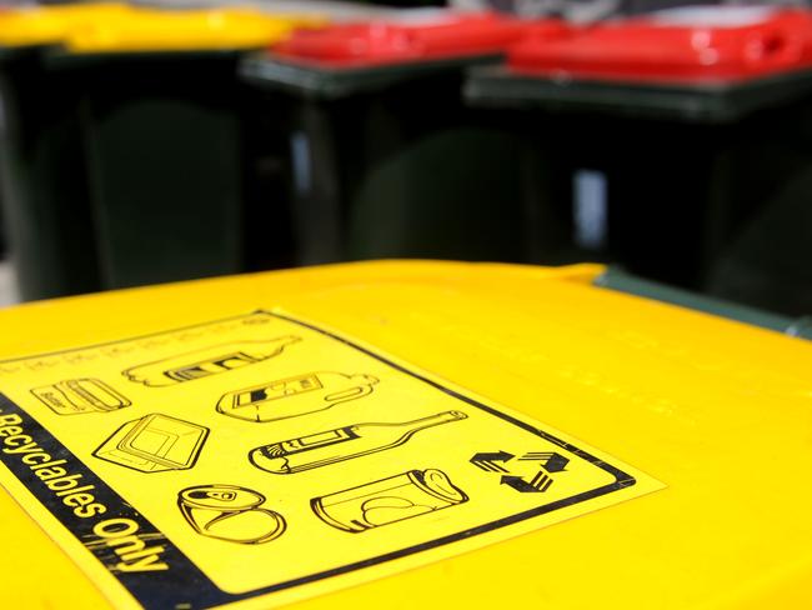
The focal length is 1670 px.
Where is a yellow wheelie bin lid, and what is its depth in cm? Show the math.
Position in the image: (186, 30)
Edge pixels: (66, 40), (324, 20)
Apparent size = √((324 − 66)² + (40 − 20)²) = 259 px
Actual size ≈ 53.6 cm
Depth = focal length × actual size ÷ apparent size = 1670 × 53.6 ÷ 259 = 345.6 cm
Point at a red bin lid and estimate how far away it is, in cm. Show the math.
Position in the image: (410, 38)
Edge pixels: (272, 50), (565, 25)
Apparent size = √((565 − 272)² + (50 − 25)²) = 294 px
Actual size ≈ 54.4 cm
Depth = focal length × actual size ÷ apparent size = 1670 × 54.4 ÷ 294 = 309.0 cm
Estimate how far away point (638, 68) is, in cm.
258.2
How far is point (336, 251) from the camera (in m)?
3.108
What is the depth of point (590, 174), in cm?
271.0
